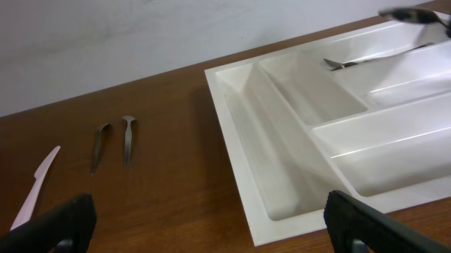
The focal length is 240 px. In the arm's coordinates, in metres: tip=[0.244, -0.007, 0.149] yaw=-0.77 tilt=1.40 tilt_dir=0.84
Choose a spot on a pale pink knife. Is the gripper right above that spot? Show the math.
Pale pink knife: pixel (24, 215)
Spot straight below the gripper: below the picture
Error right in the picture ≈ -0.297 m
Error up in the picture ≈ 0.130 m
Picture right, in the arm's axes = (cos(yaw), sin(yaw)) = (cos(-0.77), sin(-0.77)) = (0.718, -0.696)
Picture up, in the arm's axes = (-sin(yaw), cos(yaw)) = (0.696, 0.718)
Move = error right × picture right + error up × picture up = -0.297 × (0.718, -0.696) + 0.130 × (0.696, 0.718) = (-0.123, 0.300) m
New position = tip + move = (0.244, -0.007) + (-0.123, 0.300) = (0.121, 0.293) m
Distance to move = √((-0.123)² + 0.300²) = 0.324 m
Lined up (within 0.02 m)? 0.324 ≥ 0.02, so no
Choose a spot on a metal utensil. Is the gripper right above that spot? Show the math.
Metal utensil: pixel (129, 118)
Spot straight below the gripper: below the picture
Error right in the picture ≈ -0.195 m
Error up in the picture ≈ 0.318 m
Picture right, in the arm's axes = (cos(yaw), sin(yaw)) = (cos(-0.77), sin(-0.77)) = (0.718, -0.696)
Picture up, in the arm's axes = (-sin(yaw), cos(yaw)) = (0.696, 0.718)
Move = error right × picture right + error up × picture up = -0.195 × (0.718, -0.696) + 0.318 × (0.696, 0.718) = (0.081, 0.364) m
New position = tip + move = (0.244, -0.007) + (0.081, 0.364) = (0.325, 0.357) m
Distance to move = √(0.081² + 0.364²) = 0.373 m
Lined up (within 0.02 m)? 0.373 ≥ 0.02, so no
